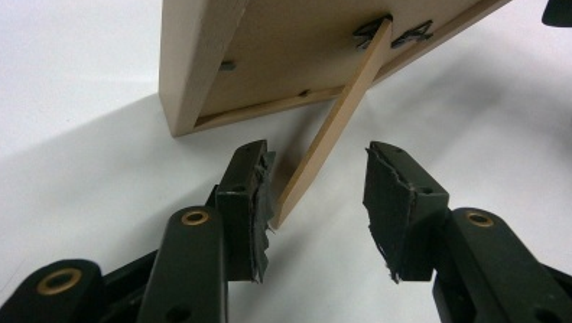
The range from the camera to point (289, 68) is 12.2 cm.
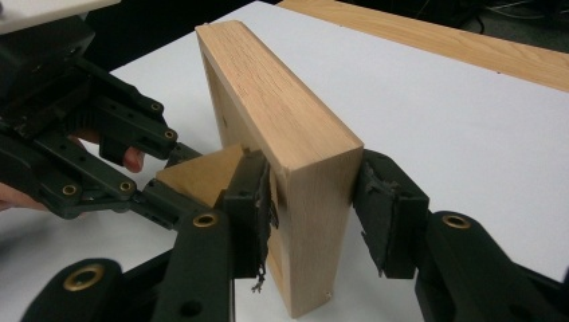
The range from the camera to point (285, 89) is 10.6 cm.
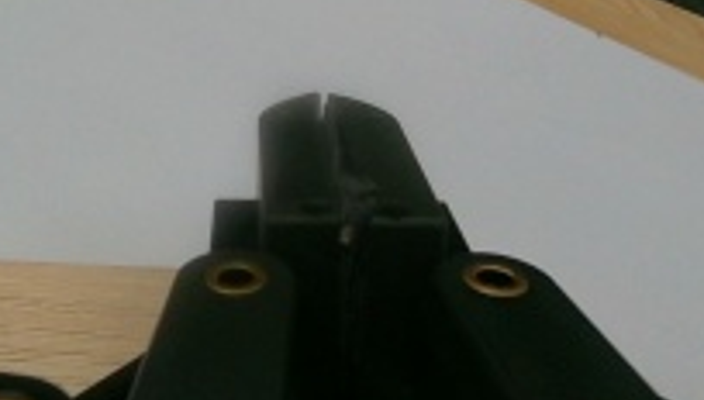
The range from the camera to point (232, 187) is 27.8 cm.
